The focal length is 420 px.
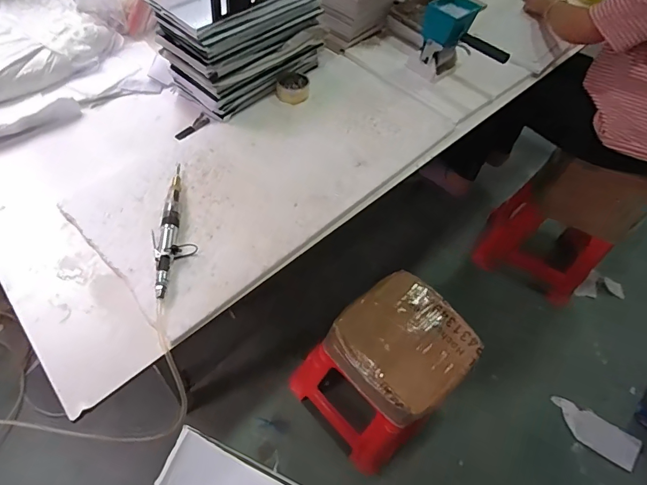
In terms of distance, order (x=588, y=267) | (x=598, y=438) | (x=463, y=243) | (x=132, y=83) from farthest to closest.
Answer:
(x=463, y=243) > (x=588, y=267) > (x=598, y=438) > (x=132, y=83)

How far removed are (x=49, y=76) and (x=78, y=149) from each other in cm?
26.2

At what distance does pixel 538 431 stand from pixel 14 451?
5.655ft

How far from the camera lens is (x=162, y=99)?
1.017m

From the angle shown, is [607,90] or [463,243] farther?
[463,243]

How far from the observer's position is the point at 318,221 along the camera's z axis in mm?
845

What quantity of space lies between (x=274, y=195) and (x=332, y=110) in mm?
331

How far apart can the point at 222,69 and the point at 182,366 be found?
89.0cm

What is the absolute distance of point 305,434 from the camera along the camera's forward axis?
1449mm

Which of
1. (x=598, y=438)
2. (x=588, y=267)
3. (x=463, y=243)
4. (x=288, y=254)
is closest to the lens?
(x=288, y=254)

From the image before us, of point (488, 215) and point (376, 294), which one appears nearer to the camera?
point (376, 294)

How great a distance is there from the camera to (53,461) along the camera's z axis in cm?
121.7

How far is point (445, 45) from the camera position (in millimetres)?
1130

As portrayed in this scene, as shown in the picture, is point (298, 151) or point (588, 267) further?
point (588, 267)

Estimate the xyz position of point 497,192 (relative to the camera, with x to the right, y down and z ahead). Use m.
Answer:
(0.835, -0.258, 2.181)

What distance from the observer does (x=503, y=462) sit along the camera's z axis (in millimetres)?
1521

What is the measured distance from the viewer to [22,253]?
722 mm

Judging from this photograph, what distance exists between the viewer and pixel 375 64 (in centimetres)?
121.3

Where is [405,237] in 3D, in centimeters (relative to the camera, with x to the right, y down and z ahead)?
(33.9, -3.3, 187.6)

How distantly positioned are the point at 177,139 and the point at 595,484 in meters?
1.692

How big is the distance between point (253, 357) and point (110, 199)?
0.842 meters

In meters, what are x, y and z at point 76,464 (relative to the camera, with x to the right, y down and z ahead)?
(-0.750, 0.670, 1.215)

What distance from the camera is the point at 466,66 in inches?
48.92
